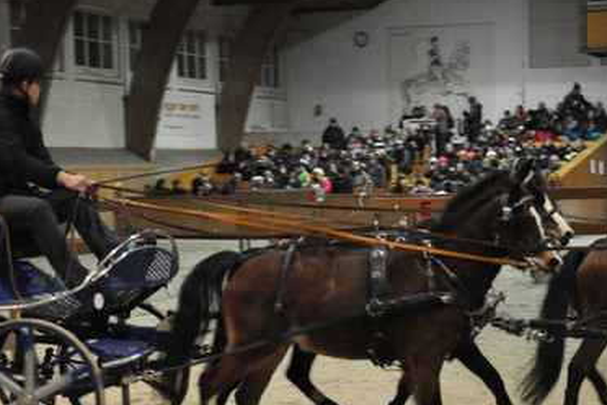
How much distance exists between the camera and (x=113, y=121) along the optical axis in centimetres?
2664

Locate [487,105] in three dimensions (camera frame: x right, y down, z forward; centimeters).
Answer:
(532, -281, 3197)

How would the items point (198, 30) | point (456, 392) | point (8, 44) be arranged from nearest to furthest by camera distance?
point (456, 392) → point (8, 44) → point (198, 30)

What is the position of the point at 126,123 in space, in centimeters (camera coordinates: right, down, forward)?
(-420, -187, 2692)

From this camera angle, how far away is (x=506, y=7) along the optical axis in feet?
105

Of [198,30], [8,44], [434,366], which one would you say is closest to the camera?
[434,366]

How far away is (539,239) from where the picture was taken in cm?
611

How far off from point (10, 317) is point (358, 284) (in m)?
1.90

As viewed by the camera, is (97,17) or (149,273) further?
(97,17)

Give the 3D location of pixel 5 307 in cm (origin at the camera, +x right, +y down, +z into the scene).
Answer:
(-159, 57, 601)

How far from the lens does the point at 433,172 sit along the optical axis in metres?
24.4

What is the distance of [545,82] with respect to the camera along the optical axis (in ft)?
103

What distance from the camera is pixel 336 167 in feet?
84.9

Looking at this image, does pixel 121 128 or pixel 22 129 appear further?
pixel 121 128

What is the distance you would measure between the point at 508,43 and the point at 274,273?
1054 inches

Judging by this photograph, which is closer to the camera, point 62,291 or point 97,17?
point 62,291

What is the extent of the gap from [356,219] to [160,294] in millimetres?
7584

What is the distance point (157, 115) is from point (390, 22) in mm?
9481

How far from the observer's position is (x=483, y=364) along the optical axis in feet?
21.0

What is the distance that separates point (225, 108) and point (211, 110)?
41cm

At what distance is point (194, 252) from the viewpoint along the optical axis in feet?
64.4

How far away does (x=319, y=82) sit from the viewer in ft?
112

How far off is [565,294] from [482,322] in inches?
44.7
